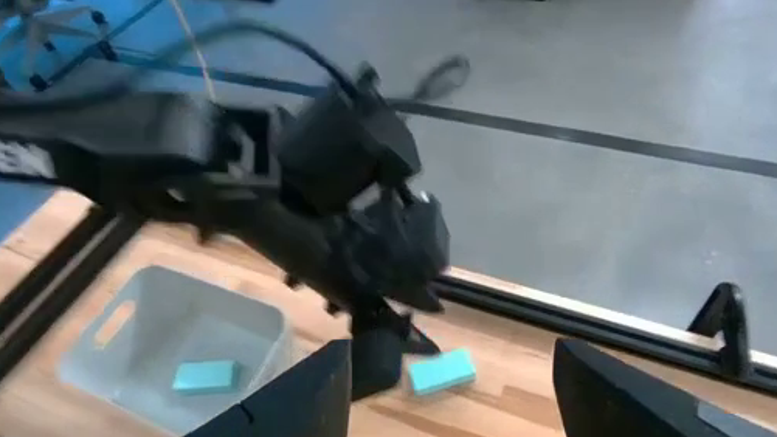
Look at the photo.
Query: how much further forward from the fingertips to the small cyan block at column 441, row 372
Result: 32.6cm
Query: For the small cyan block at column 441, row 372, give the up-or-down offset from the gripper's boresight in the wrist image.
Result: down by 20.7cm
